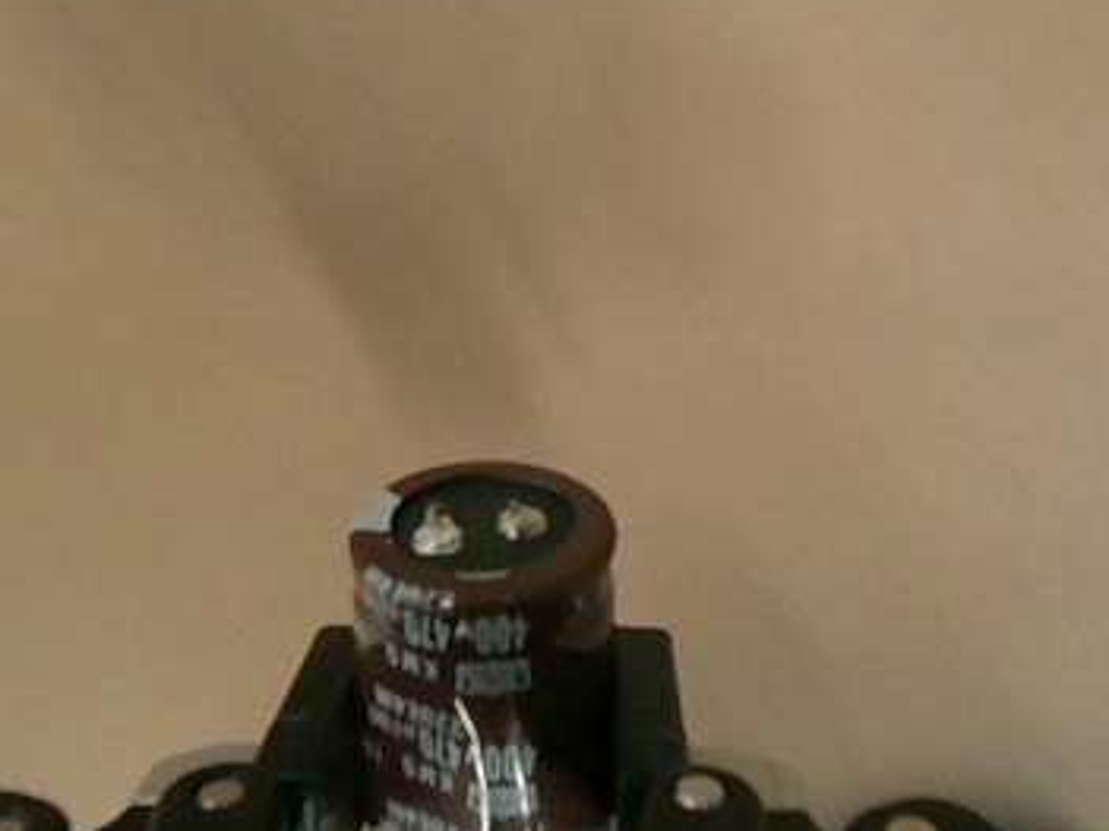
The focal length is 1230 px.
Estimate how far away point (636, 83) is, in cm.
22.7
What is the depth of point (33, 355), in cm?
27.0
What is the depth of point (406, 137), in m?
0.240
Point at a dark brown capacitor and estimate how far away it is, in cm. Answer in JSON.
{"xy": [481, 564], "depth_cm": 13.0}
